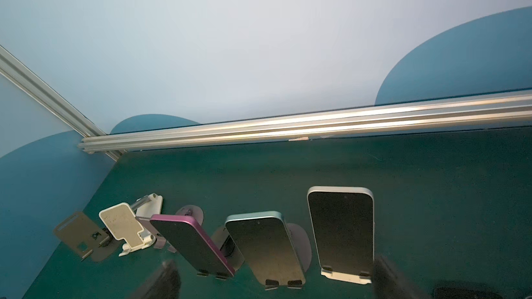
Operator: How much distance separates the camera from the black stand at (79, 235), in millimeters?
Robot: 438 mm or so.
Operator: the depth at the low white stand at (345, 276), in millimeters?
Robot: The camera is 308 mm from the low white stand at (345, 276).
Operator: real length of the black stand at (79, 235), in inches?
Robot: I'd guess 4.5 in.
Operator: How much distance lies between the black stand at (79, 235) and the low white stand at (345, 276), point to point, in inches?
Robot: I get 20.0 in.
